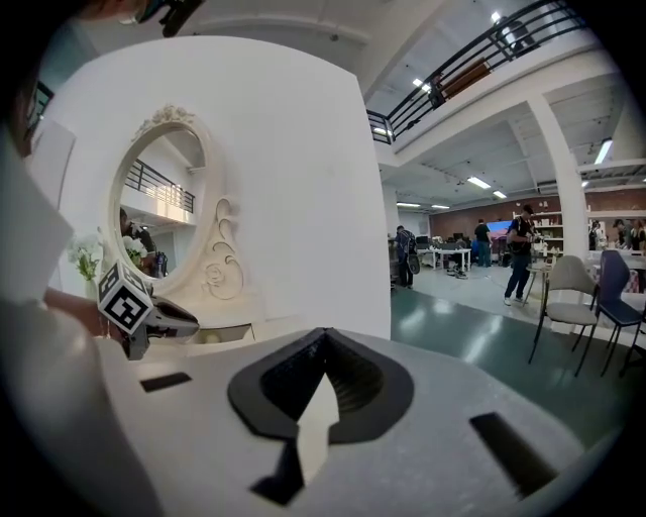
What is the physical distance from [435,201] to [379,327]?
5652 millimetres

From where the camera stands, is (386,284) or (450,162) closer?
(386,284)

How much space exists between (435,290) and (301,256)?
339.1 centimetres

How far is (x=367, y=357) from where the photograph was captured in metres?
0.067

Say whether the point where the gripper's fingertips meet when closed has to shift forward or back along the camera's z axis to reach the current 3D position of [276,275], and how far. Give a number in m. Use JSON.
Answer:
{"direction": "forward", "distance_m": 0.385}

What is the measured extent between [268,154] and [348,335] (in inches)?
23.35

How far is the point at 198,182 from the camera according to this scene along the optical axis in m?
0.382

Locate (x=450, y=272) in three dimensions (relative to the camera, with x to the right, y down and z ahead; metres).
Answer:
(3.912, 0.566, 3.957)

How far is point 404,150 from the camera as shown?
7.531ft

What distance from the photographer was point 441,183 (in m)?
3.465

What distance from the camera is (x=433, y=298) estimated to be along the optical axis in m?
2.319

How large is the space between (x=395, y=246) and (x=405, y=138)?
238.0cm

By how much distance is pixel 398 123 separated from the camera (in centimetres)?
243.2

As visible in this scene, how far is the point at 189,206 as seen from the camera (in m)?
0.386

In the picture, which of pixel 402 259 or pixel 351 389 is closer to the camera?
pixel 351 389

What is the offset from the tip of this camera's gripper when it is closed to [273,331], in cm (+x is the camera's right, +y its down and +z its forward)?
(-18.1, 22.3, 38.3)

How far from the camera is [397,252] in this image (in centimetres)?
346.4

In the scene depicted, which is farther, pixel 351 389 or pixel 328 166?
pixel 328 166

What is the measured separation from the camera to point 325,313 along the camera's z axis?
0.556 meters

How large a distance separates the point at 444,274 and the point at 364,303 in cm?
471.6

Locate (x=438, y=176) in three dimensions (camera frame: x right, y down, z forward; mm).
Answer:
(2831, -1960, 3049)

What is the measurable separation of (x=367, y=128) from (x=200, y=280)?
959mm

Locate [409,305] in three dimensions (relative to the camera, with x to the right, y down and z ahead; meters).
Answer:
(1.367, 0.842, 2.235)

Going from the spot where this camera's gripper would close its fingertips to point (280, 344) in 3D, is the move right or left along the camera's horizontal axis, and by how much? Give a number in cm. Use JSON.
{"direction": "left", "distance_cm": 2.0}

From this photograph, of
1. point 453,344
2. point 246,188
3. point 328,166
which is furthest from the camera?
point 453,344

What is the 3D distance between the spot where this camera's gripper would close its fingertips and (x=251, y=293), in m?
0.406

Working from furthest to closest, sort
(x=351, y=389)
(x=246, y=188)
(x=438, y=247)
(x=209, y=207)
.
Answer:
(x=438, y=247)
(x=246, y=188)
(x=209, y=207)
(x=351, y=389)
